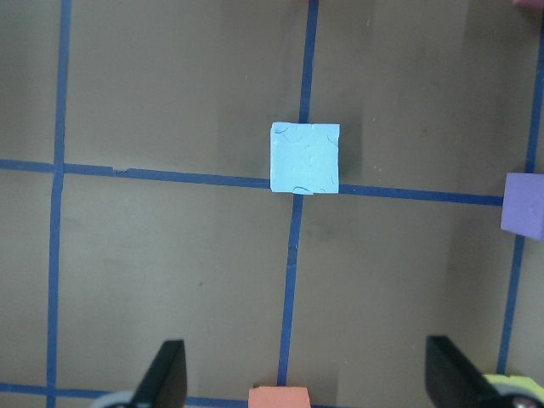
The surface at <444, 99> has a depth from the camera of 39.8 cm.
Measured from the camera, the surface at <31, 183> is 39.9 cm away.
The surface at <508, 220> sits 39.9 cm from the camera.
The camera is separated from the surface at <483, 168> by 40.5 cm.
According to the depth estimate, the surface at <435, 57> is 39.4 cm from the camera.
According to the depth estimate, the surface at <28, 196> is 40.0 cm from the camera.
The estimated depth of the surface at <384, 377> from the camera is 42.4 cm.
